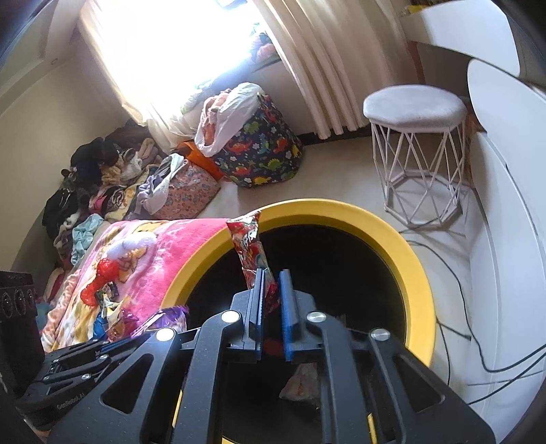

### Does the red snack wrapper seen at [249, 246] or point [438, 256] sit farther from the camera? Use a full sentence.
Checking the red snack wrapper seen at [249, 246] against point [438, 256], the farther from the camera turns out to be point [438, 256].

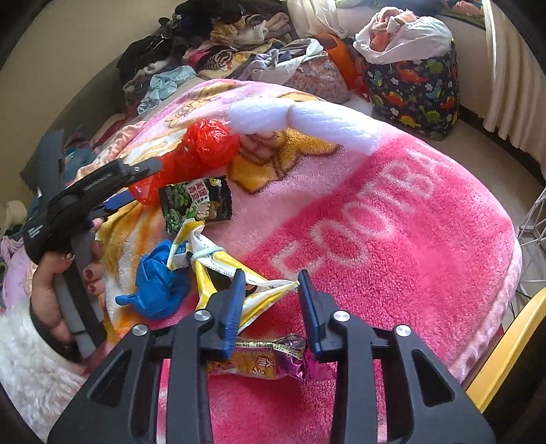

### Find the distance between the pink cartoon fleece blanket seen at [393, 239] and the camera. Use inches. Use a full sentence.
Measured from the camera, the pink cartoon fleece blanket seen at [393, 239] is 5.1 inches away.

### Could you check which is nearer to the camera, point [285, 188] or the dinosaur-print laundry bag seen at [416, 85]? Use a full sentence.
Between point [285, 188] and the dinosaur-print laundry bag seen at [416, 85], the one that comes first in depth is point [285, 188].

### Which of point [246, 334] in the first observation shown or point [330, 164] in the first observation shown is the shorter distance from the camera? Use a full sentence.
When point [246, 334] in the first observation shown and point [330, 164] in the first observation shown are compared by distance to the camera, the closer is point [246, 334] in the first observation shown.

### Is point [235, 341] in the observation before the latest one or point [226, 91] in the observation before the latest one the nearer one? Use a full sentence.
Weighing point [235, 341] in the observation before the latest one against point [226, 91] in the observation before the latest one for camera distance, the nearer is point [235, 341] in the observation before the latest one.

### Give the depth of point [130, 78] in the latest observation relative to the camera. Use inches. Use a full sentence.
The distance from the camera to point [130, 78] in the latest observation is 40.2 inches.

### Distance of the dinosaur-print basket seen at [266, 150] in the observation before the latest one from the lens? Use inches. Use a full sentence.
The camera is separated from the dinosaur-print basket seen at [266, 150] in the observation before the latest one by 43.9 inches.

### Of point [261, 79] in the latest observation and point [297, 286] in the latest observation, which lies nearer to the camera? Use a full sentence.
Comparing point [261, 79] in the latest observation and point [297, 286] in the latest observation, the smaller distance from the camera belongs to point [297, 286] in the latest observation.

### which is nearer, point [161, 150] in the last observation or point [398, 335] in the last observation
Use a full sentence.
Of point [161, 150] in the last observation and point [398, 335] in the last observation, nearest the camera position is point [398, 335] in the last observation.

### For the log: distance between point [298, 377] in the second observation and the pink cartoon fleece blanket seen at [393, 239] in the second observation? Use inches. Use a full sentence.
The distance of point [298, 377] in the second observation from the pink cartoon fleece blanket seen at [393, 239] in the second observation is about 4.2 inches.

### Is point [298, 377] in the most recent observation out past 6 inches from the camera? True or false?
False

